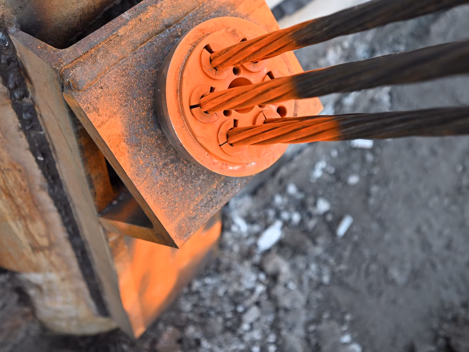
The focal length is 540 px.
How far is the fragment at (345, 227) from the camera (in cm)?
118.4
